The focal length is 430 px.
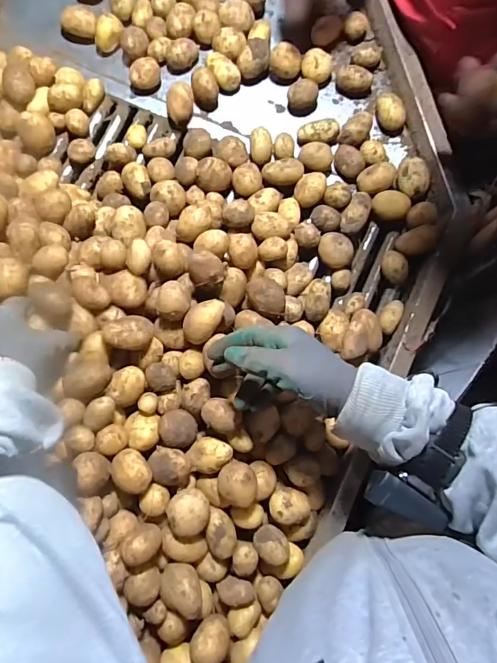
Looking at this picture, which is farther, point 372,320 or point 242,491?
point 372,320

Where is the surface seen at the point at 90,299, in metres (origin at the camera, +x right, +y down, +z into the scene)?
(-0.194, -0.039, 0.526)

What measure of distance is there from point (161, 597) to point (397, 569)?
302 mm

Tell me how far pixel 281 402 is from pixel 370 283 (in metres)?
0.233

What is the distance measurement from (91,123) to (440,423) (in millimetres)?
648

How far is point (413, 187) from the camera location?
2.020 ft

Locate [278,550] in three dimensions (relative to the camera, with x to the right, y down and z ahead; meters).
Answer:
(0.036, 0.261, 0.509)

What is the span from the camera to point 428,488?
1.259 ft

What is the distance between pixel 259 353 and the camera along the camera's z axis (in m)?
0.420

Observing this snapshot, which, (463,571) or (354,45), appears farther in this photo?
(354,45)

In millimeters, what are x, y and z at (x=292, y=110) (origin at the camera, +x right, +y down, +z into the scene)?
(68, -343, 663)

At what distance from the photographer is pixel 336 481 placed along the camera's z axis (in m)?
0.552

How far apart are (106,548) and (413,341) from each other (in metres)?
0.454

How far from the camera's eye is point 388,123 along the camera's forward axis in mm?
640

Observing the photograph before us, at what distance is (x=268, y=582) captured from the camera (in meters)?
0.524

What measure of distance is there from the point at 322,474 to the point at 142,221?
0.417 m

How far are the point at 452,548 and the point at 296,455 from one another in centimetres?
21.9

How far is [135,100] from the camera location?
0.667 metres

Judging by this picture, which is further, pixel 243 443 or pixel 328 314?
pixel 328 314

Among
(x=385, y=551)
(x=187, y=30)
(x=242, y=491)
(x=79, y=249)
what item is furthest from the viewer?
(x=187, y=30)

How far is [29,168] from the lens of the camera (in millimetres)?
617

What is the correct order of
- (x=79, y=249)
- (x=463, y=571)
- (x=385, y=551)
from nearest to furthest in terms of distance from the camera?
(x=463, y=571), (x=385, y=551), (x=79, y=249)

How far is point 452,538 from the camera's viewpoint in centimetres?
38.2
